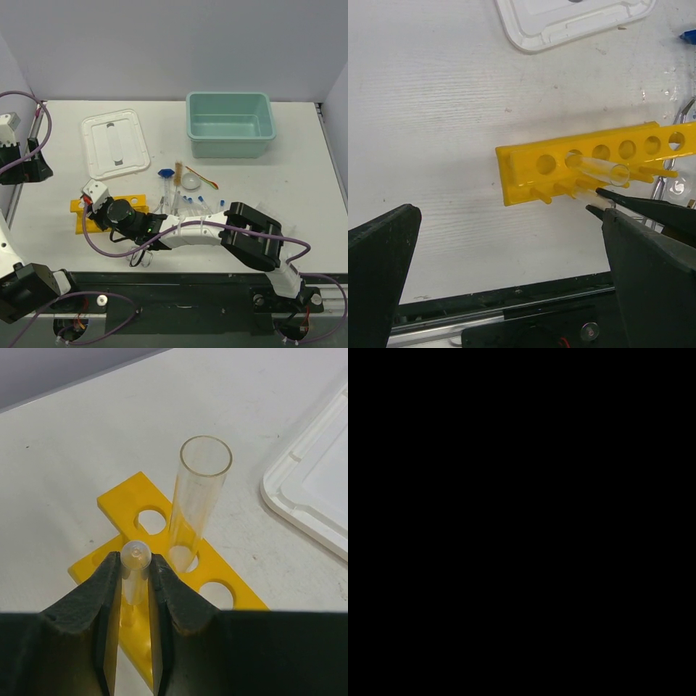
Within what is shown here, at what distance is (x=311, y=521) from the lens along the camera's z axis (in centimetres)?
32.5

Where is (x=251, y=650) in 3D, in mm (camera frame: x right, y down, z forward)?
(8, 13, 32)

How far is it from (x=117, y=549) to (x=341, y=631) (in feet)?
0.826

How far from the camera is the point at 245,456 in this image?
0.358 metres

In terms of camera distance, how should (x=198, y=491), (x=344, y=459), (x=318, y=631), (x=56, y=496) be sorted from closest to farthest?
1. (x=318, y=631)
2. (x=198, y=491)
3. (x=56, y=496)
4. (x=344, y=459)

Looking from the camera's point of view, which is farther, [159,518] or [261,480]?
[261,480]

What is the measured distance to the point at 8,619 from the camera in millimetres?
32

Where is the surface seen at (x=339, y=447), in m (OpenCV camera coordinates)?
(0.186, -0.084, 0.374)

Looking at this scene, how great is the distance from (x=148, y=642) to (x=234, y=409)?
0.295 meters

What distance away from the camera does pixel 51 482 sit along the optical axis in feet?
1.030

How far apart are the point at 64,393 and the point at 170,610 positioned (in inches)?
14.63

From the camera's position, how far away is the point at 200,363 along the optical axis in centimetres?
42.5

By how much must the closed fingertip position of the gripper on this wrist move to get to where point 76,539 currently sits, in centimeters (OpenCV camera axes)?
(-7.3, -0.1, 14.0)

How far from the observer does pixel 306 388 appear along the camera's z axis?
16.60 inches

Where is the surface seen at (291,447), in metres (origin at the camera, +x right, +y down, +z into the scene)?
(0.129, -0.083, 0.363)

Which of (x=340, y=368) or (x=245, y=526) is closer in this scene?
(x=245, y=526)

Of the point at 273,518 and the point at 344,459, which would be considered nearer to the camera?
the point at 273,518

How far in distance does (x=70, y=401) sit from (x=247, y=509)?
0.801 ft

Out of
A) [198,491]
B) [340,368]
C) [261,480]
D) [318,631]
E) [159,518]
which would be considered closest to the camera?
[318,631]

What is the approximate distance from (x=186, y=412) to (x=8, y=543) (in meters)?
0.248

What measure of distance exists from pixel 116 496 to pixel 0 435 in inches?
8.53

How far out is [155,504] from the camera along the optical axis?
0.210 m

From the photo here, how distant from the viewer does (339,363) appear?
1.479 feet

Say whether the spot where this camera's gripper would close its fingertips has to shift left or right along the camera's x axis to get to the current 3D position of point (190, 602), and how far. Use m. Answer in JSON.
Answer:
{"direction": "right", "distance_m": 0.023}

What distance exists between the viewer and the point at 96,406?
1.216 ft

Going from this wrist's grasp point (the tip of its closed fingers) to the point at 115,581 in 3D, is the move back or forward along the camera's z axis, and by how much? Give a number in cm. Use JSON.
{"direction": "back", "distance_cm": 4.2}

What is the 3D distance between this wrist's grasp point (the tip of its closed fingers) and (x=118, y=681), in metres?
0.141
